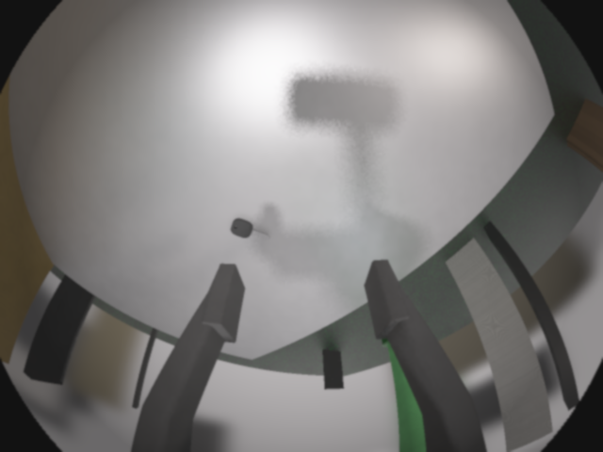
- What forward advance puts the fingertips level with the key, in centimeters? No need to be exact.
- about 9 cm
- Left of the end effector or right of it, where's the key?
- left
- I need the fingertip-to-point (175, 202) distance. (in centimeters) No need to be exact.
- about 15 cm
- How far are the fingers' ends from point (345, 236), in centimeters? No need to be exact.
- about 11 cm
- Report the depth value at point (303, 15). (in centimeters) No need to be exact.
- about 8 cm
